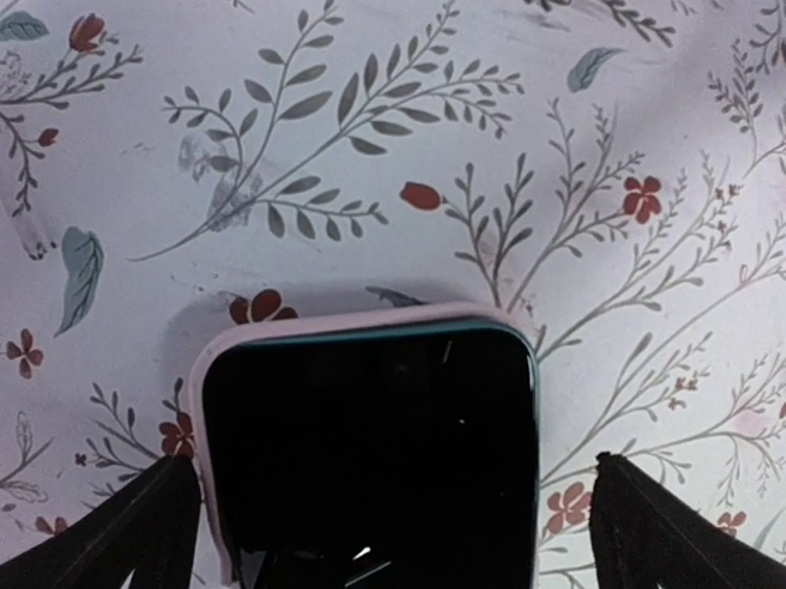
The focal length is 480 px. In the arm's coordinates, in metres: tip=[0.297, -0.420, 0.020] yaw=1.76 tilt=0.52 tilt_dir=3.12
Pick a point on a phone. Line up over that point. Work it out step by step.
Phone: at (369, 455)
Going straight down, the gripper lands at: (393, 487)
Offset right in the image ≈ -0.004 m
Offset up in the image ≈ 0.009 m
Image right, in the arm's axes = (cos(yaw), sin(yaw)) = (cos(1.76), sin(1.76)) = (-0.188, 0.982)
Image up, in the arm's axes = (-sin(yaw), cos(yaw)) = (-0.982, -0.188)
Move = offset right · image right + offset up · image up = -0.004 · (-0.188, 0.982) + 0.009 · (-0.982, -0.188) = (-0.008, -0.006) m
Target = tip + move = (0.297, -0.420) + (-0.008, -0.006) = (0.289, -0.426) m
Distance to move = √((-0.008)² + (-0.006)²) = 0.010 m
Lined up to begin with (within 0.02 m)? 0.010 < 0.02, so yes
